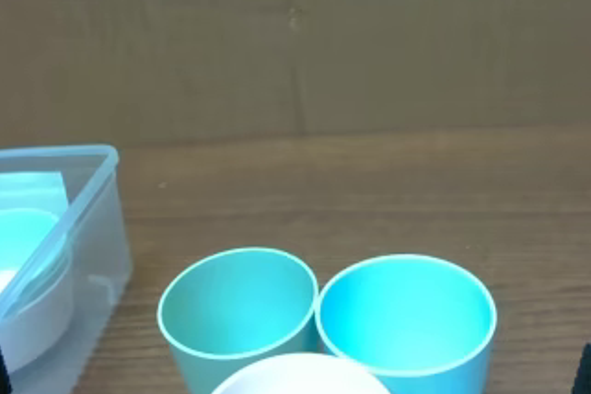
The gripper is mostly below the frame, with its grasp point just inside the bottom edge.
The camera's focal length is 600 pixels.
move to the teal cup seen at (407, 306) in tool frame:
right by 6.0cm, down by 11.6cm, forward by 16.4cm
